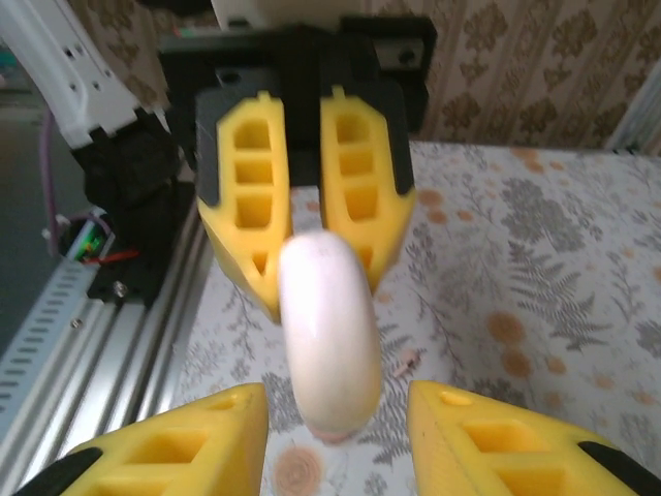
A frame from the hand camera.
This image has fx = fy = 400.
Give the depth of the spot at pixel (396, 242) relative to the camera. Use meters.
0.114 m
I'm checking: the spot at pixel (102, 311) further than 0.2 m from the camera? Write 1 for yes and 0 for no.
1
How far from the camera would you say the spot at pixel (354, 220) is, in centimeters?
12.3 cm
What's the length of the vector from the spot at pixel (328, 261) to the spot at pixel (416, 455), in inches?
1.8 in
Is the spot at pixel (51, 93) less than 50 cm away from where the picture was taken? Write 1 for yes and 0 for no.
1
